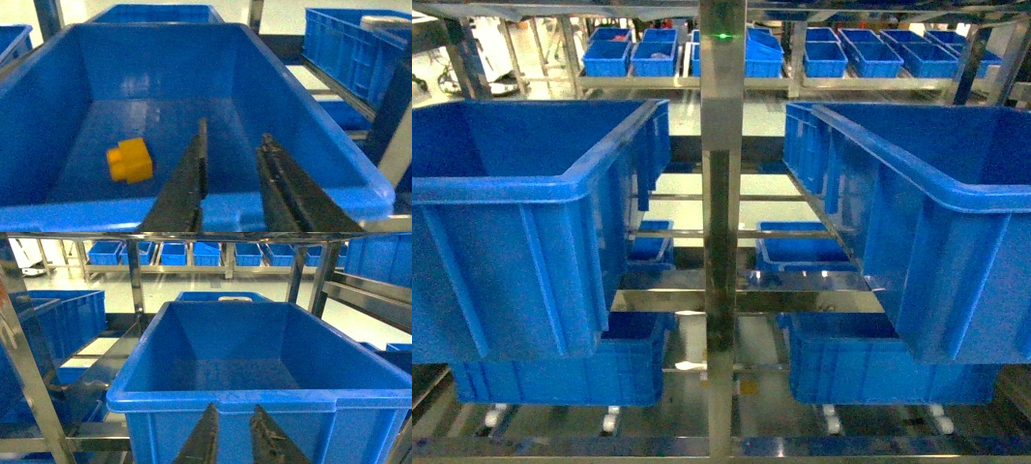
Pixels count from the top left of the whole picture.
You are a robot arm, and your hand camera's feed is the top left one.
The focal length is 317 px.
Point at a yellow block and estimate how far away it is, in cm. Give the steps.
Position in the image: (130, 160)
Edge pixels: (125, 140), (134, 182)
Size in pixels = √((134 − 125)² + (182 − 140)²) = 43 px
Actual size ≈ 6.6 cm
Distance = focal length × actual size / size in pixels = 317 × 6.6 / 43 = 48.7 cm
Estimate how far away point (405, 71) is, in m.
0.323
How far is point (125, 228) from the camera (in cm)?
19.0
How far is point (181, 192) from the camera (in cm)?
7.3
